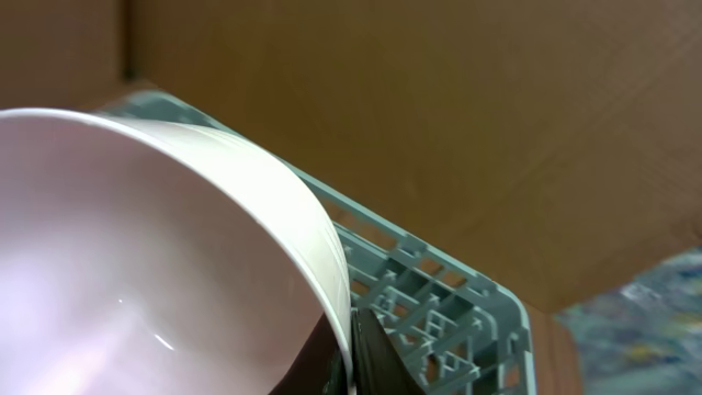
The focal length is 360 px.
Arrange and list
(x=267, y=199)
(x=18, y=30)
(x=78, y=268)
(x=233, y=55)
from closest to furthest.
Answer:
(x=267, y=199) → (x=78, y=268) → (x=18, y=30) → (x=233, y=55)

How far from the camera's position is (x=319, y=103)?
48.4cm

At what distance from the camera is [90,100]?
48.9 cm

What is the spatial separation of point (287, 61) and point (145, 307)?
1.303 ft

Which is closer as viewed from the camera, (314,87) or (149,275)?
(149,275)

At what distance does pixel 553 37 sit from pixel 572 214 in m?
0.23

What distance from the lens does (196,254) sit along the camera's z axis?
0.13 m

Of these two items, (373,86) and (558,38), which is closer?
(558,38)

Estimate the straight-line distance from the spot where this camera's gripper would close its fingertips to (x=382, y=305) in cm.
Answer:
33.7

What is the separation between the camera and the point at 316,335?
0.249 ft

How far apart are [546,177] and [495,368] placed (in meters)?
0.24

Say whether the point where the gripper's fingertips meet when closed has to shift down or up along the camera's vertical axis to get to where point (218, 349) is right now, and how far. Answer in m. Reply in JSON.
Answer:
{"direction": "down", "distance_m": 0.023}

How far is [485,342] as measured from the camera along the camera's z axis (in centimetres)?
42.2

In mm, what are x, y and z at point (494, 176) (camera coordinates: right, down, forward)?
(192, -26, 466)

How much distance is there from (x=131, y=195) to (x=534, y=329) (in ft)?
1.93

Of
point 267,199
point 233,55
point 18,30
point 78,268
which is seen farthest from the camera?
point 233,55

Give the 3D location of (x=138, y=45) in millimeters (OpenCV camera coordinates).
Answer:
(-307, -221, 518)

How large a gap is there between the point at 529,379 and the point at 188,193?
1.210 feet

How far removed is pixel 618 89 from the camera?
36.6cm

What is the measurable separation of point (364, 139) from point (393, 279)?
0.685ft

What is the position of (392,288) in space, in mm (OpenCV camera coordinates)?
(56, 115, 447)

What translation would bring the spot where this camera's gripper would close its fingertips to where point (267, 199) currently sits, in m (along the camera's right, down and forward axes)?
(-0.019, -0.034, -0.009)

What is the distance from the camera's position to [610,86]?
1.200 ft

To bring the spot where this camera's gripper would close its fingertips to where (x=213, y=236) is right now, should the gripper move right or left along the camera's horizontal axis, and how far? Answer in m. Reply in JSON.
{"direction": "left", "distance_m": 0.047}

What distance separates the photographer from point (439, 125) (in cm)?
45.0

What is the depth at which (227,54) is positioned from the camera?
1.589ft

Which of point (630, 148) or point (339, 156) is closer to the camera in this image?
point (630, 148)
